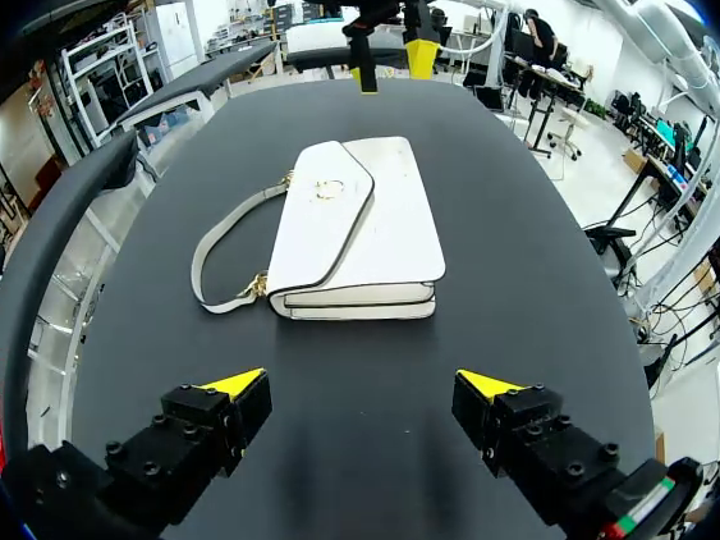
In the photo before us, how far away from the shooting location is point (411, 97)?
21.41 inches

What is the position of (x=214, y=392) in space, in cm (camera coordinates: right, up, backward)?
(-4.7, -3.9, -7.2)

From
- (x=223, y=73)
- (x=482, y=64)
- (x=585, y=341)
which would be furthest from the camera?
(x=482, y=64)

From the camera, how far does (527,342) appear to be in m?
0.212

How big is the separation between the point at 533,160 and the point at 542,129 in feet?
6.165

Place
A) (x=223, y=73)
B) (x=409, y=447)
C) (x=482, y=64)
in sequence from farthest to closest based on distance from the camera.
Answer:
(x=482, y=64) > (x=223, y=73) > (x=409, y=447)

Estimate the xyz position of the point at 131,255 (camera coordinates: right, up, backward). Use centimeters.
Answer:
(-33.7, 2.6, -29.3)

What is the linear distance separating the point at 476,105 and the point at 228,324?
693mm

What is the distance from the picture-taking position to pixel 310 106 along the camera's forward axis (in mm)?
523

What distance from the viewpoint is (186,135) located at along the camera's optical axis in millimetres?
2397

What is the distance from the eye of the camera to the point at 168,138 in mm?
2439

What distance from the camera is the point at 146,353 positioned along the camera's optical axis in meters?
0.211

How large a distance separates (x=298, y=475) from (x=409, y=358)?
13.1 centimetres

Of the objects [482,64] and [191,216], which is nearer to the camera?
[191,216]

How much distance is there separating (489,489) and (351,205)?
0.878 feet

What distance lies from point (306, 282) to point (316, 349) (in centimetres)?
6.3

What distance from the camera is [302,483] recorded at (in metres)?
0.154

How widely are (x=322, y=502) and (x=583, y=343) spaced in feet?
0.942

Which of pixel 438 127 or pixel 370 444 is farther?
pixel 438 127

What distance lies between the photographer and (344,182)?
251 mm

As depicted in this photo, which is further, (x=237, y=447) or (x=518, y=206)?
(x=518, y=206)

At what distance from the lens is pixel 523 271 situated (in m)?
0.257

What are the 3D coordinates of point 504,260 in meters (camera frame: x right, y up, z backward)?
(0.158, 0.012, -0.266)
